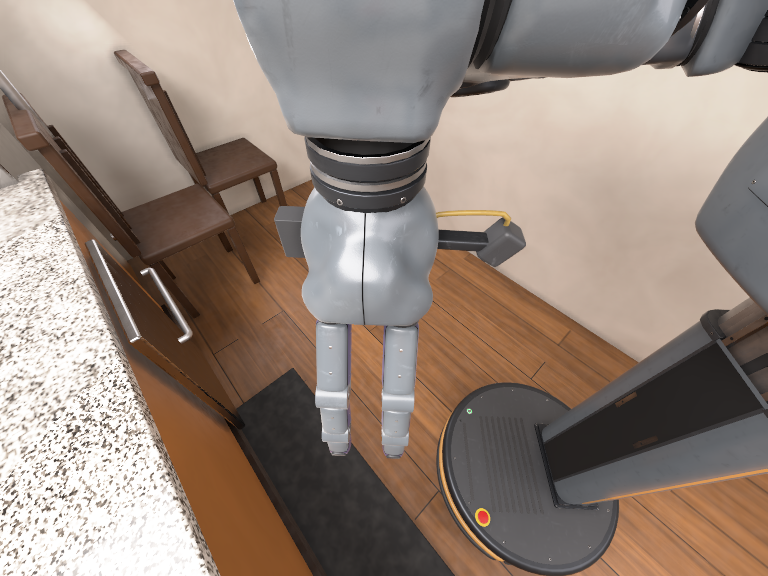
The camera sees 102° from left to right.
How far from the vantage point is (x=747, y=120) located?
93.6cm

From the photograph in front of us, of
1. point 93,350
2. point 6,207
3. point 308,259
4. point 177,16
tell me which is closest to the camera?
point 308,259

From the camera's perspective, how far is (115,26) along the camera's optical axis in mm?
1440

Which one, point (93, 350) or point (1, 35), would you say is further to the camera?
point (1, 35)

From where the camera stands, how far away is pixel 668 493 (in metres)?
1.255

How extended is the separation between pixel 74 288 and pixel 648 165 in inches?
73.13

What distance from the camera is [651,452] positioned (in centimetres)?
66.3

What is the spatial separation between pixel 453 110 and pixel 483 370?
137.8 centimetres

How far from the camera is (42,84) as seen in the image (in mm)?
1393

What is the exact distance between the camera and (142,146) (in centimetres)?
176.4

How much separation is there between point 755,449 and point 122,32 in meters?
2.530

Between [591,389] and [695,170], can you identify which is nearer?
[695,170]

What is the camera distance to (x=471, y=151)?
1702 millimetres

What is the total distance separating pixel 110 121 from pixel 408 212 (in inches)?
86.97

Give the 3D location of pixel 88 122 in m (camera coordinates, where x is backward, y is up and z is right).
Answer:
(-1.562, 0.835, -1.491)

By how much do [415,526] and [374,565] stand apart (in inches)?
7.40

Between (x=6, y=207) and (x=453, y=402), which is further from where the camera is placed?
(x=453, y=402)

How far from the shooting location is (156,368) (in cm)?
90.2

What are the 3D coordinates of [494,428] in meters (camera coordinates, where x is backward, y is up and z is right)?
(-1.160, -0.527, 0.414)

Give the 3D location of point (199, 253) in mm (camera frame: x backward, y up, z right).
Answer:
(-2104, 234, -1254)

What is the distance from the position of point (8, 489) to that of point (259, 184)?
2190 millimetres

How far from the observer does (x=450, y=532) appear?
3.845 feet

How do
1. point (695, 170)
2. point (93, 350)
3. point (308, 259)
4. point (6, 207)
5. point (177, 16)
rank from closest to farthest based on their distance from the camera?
1. point (308, 259)
2. point (93, 350)
3. point (6, 207)
4. point (695, 170)
5. point (177, 16)
